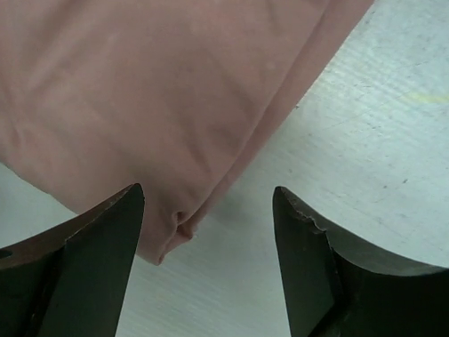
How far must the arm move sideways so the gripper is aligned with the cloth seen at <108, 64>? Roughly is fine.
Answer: left 5 centimeters
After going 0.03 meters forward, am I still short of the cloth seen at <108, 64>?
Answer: yes
